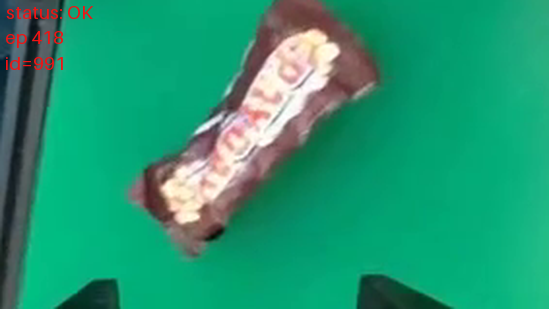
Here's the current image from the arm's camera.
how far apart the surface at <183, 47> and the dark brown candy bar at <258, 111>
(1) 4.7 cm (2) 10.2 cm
(1)
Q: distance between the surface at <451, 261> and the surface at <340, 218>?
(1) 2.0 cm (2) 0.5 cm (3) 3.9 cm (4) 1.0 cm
(3)
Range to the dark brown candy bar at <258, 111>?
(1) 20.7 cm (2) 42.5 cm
(1)
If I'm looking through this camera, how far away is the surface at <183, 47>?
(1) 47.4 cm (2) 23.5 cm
(2)
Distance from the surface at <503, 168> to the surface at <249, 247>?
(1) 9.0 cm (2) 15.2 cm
(1)
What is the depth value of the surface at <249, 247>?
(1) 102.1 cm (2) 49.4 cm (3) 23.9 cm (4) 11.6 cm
(3)
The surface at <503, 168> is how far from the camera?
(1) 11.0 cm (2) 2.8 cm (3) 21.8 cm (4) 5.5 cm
(3)
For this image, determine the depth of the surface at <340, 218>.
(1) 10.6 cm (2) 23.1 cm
(2)
